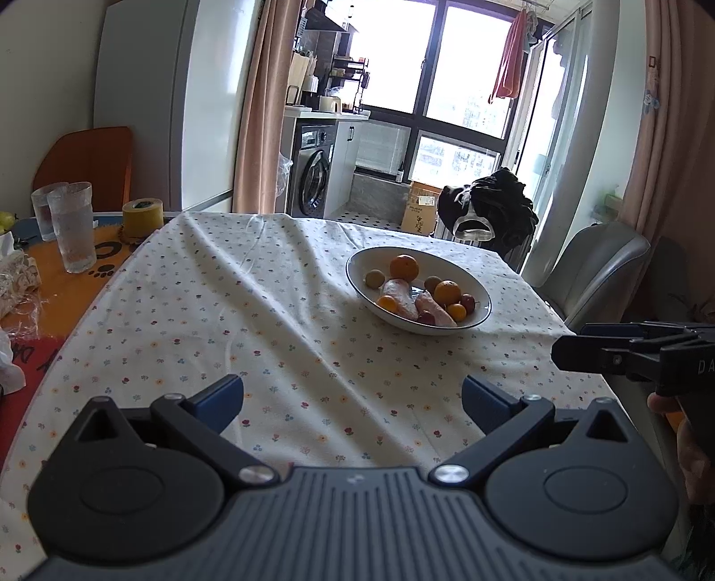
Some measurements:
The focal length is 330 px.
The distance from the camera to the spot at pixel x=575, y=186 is 113 cm.
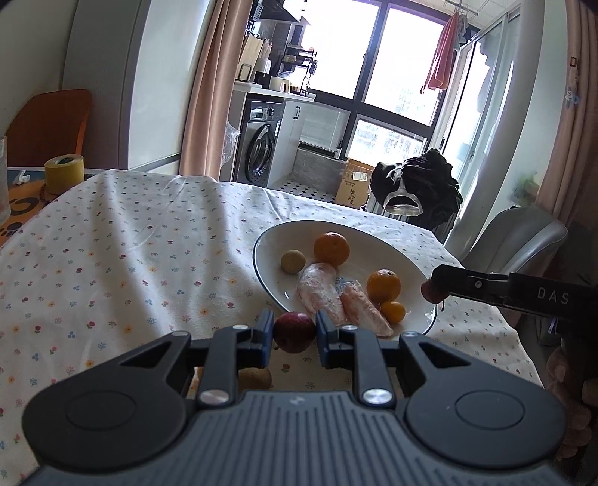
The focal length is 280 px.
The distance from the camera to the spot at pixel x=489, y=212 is 108 cm.
